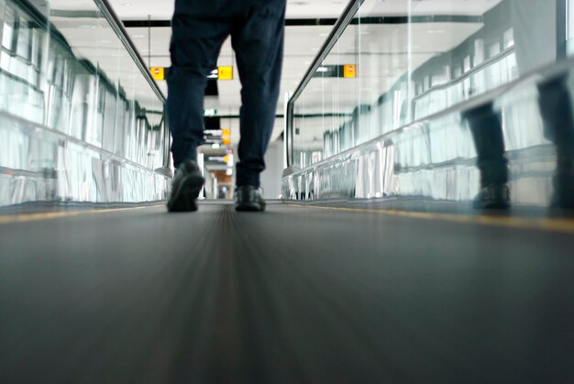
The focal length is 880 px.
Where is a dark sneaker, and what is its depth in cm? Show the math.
Position in the image: (185, 188)
Endpoints: (179, 211), (193, 161)
Apparent size = sqrt((193 - 179)**2 + (211 - 161)**2) = 52 px
True size ~ 21.0 cm
Depth = focal length * true size / apparent size = 880 * 21.0 / 52 = 355.4 cm
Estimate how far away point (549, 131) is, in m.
2.566
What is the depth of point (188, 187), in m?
3.605
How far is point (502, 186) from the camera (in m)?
3.040
